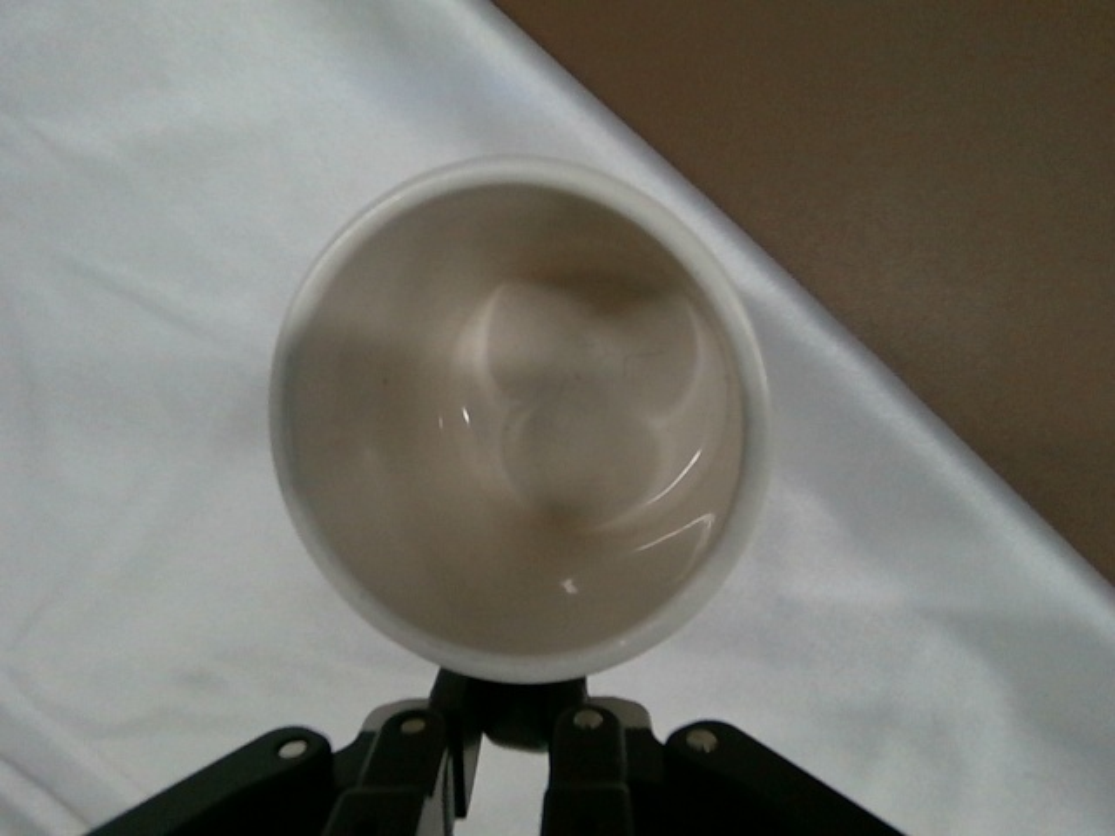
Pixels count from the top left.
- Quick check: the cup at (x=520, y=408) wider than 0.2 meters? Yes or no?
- No
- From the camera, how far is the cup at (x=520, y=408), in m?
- 0.196 meters
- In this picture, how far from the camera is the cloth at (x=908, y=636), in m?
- 0.273 meters
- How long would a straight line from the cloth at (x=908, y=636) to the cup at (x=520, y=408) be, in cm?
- 19.5 centimeters
